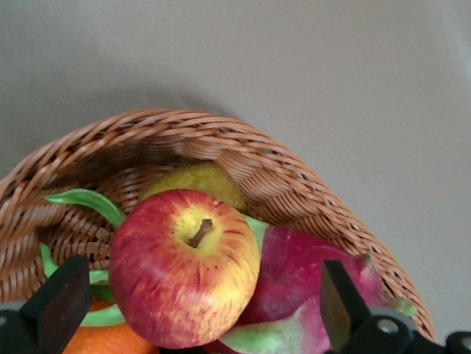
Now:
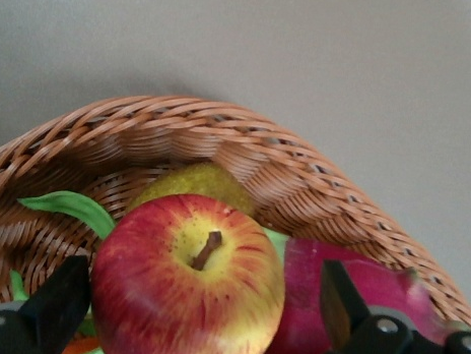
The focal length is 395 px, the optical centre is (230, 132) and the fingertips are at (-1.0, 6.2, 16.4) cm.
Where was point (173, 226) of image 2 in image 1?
[174, 214]
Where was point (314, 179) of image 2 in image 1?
[297, 184]
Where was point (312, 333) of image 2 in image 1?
[280, 301]
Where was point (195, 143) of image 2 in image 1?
[202, 149]
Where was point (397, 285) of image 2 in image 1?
[353, 267]
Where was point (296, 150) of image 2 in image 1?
[285, 159]
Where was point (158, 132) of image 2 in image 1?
[173, 138]
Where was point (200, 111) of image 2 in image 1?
[208, 124]
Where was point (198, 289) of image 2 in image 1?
[195, 261]
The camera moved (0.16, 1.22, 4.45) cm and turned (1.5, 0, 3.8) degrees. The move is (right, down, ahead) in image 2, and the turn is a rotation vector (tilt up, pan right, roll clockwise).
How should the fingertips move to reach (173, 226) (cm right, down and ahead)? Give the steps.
In image 1: (174, 214)
Lens distortion: small
Corrected for the turn = (174, 214) rotated by (-1.5, 0, -3.8) degrees = (180, 228)
Shift in x = 180 − 173 = 7 px, too small to triangulate
Estimated depth ≈ 14.5 cm
Right of the camera = (x − centre x) × depth / focal length = (173 − 230) × 14.5 / 395 = -2.1 cm
Down from the camera = (y − centre y) × depth / focal length = (226 − 132) × 14.5 / 395 = 3.5 cm
From the fingertips = (right, down, depth) − fingertips = (-2.1, 3.5, 14.5) − (-1.0, 6.2, 16.4) = (-1.1, -2.7, -1.9) cm
If I closed now, would that point be between the fingertips? no
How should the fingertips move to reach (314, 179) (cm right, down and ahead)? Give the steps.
In image 1: (297, 184)
Lens distortion: small
Corrected for the turn = (297, 184) rotated by (-1.5, 0, -3.8) degrees = (301, 190)
Shift in x = 301 − 314 = -13 px
Pixels from centre = 301 − 230 = 71 px
Depth = (focal length × move right − pixels from centre × move ahead) / shift = (395 × 0.16 − 71 × 4.45) / (-13) = (63.2 − 315.95) / (-13) = -252.75 / (-13) = 19.4 cm
Right of the camera = (x − centre x) × depth / focal length = (314 − 230) × 19.4 / 395 = 4.1 cm
Down from the camera = (y − centre y) × depth / focal length = (179 − 132) × 19.4 / 395 = 2.3 cm
From the fingertips = (right, down, depth) − fingertips = (4.1, 2.3, 19.4) − (-1.0, 6.2, 16.4) = (5.1, -3.9, 3.0) cm
If I closed now, would that point be between the fingertips? no
